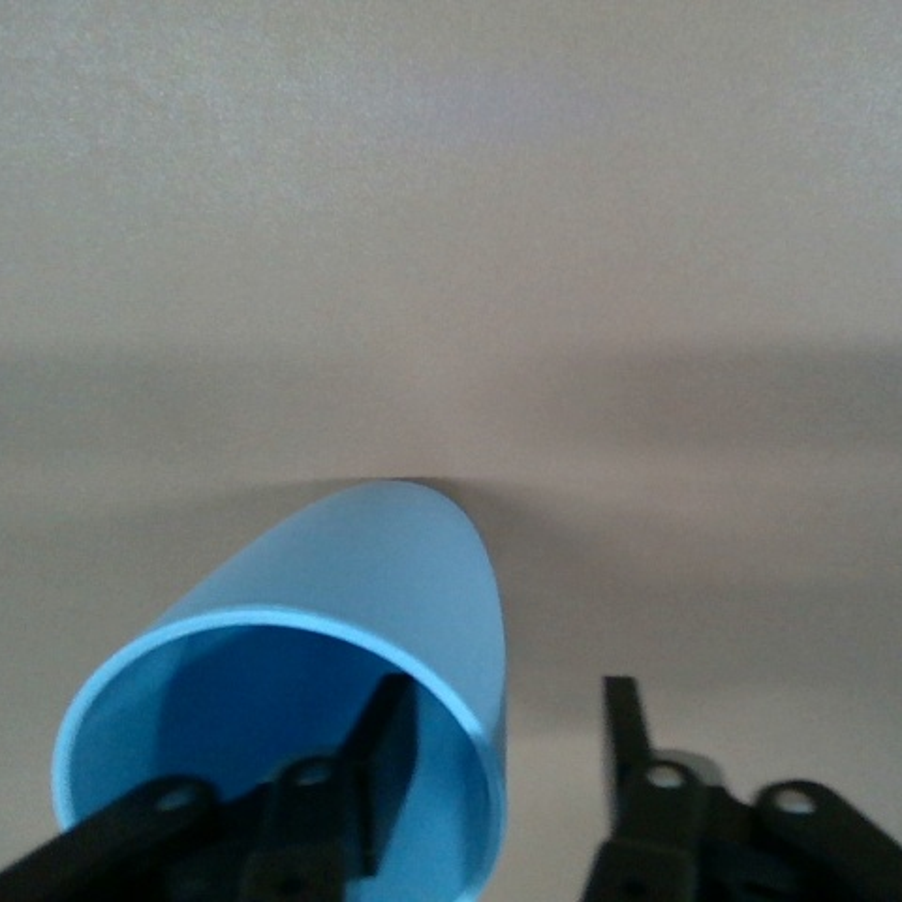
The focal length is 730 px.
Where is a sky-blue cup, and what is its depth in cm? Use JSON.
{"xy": [248, 681], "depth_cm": 18.4}
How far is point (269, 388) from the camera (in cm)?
21.2
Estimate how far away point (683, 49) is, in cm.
18.8
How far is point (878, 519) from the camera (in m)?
0.226
